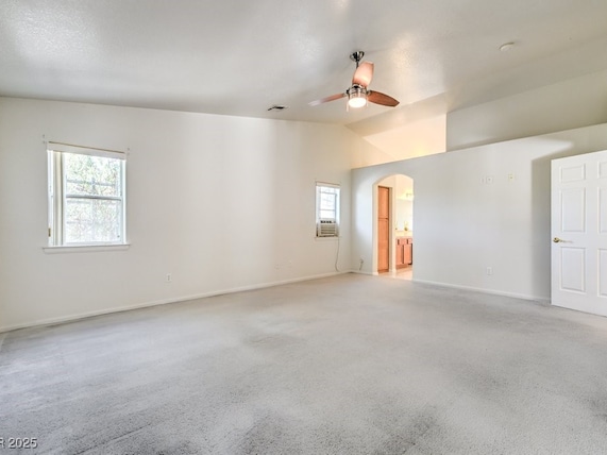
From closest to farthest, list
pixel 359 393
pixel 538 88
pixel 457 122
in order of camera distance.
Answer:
pixel 359 393, pixel 538 88, pixel 457 122

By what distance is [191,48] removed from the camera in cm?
292

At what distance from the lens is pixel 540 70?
429cm

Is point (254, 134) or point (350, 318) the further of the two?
point (254, 134)

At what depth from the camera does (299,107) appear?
5.22 metres

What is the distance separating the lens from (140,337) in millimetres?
3265

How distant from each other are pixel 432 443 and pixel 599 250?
3.77 metres

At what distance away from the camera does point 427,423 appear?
176cm

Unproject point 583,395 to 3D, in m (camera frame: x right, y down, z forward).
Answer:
(1.85, 1.11, 1.99)

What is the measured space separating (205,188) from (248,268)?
1.55 m

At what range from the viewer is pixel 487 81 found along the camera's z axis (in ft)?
15.1

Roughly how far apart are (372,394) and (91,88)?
410 centimetres

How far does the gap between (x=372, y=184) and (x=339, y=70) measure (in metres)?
3.50

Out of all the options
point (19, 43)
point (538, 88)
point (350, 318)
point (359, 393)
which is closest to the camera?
point (359, 393)

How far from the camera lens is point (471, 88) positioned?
15.9 feet

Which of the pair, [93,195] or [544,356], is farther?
[93,195]

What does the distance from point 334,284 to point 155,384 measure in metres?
3.96

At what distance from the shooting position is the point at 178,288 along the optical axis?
4774 millimetres

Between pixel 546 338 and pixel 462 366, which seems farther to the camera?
pixel 546 338

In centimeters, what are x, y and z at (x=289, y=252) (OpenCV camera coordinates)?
(-26, 49, 616)

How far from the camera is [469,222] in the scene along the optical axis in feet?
17.6

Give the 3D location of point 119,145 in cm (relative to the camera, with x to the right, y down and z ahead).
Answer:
(-240, -108, 423)

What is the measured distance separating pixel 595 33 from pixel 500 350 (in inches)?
144
